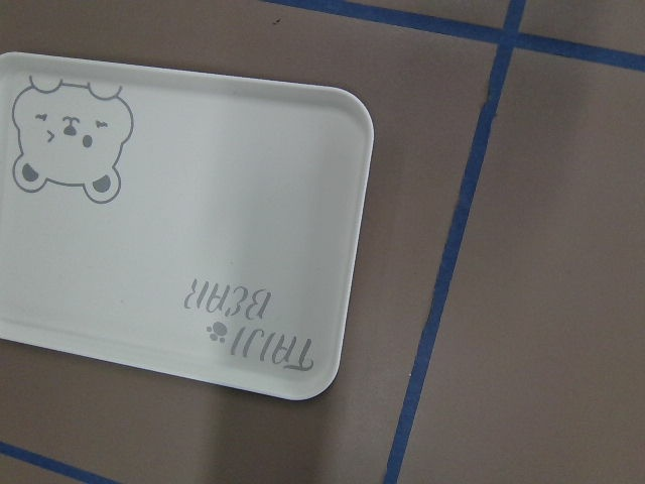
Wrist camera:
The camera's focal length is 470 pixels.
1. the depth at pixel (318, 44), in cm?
33.0
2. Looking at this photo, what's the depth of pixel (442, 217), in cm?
32.4
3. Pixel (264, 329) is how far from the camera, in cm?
34.7
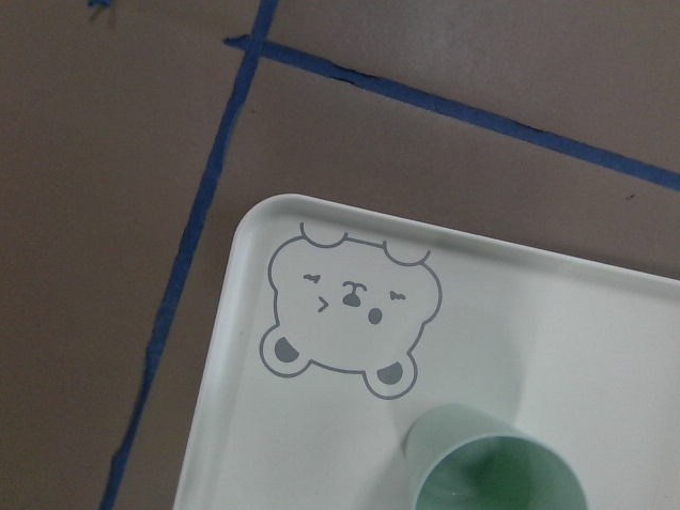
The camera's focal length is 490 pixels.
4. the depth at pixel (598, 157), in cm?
29.6
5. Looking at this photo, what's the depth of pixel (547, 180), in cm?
29.5
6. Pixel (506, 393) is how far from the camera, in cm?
29.1
